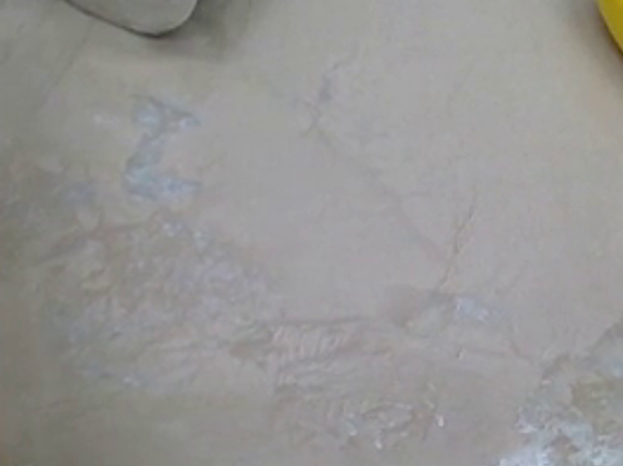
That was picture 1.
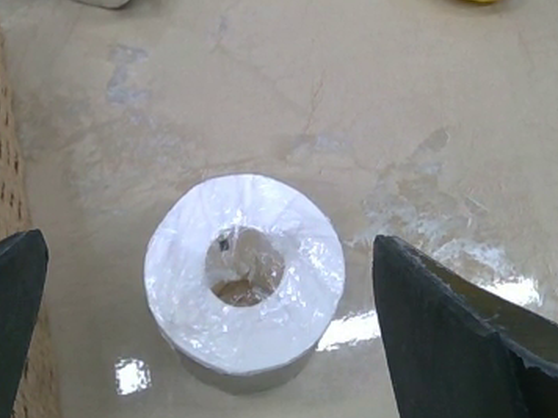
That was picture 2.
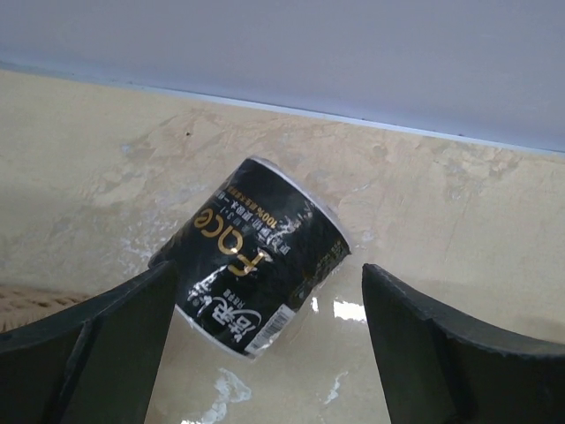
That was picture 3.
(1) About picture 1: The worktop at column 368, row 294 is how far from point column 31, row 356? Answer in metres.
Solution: 0.149 m
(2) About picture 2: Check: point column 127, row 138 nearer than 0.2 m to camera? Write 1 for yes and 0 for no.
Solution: 0
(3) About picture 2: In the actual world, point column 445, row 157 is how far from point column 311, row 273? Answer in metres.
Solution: 0.189 m
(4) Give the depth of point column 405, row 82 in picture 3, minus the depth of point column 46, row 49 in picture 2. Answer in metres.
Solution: -0.191 m
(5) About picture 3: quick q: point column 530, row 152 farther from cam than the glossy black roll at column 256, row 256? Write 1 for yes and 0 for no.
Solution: 1
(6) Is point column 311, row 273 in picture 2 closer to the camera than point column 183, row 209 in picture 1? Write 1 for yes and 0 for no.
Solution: 1
